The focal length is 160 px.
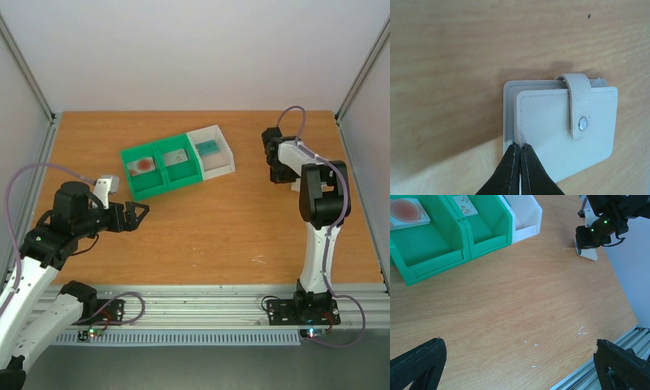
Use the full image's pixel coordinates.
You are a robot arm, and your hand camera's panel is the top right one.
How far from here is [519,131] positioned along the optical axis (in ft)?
0.313

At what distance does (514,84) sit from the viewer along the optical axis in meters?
0.103

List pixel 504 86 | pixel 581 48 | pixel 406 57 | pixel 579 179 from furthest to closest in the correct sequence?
pixel 579 179 > pixel 581 48 > pixel 504 86 > pixel 406 57

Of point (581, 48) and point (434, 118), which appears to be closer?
point (434, 118)

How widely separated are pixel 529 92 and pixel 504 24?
44mm

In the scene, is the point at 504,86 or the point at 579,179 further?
the point at 579,179

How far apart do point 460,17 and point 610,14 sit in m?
0.134

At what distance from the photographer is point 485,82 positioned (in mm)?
97

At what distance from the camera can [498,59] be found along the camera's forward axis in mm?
99

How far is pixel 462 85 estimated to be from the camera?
0.298 ft

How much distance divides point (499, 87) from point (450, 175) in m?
0.061

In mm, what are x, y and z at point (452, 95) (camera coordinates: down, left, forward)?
(0, 37, 89)

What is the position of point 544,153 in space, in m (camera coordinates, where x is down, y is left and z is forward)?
(0.039, -0.018, 0.109)

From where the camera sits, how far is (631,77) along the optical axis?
0.179 meters

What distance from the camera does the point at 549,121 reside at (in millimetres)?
107

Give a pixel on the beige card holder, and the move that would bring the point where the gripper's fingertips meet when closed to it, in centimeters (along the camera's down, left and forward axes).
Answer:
[564, 130], offset (-1.0, -3.2, 1.9)

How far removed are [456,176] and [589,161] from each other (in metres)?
0.106

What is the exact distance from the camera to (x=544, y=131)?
0.105 m
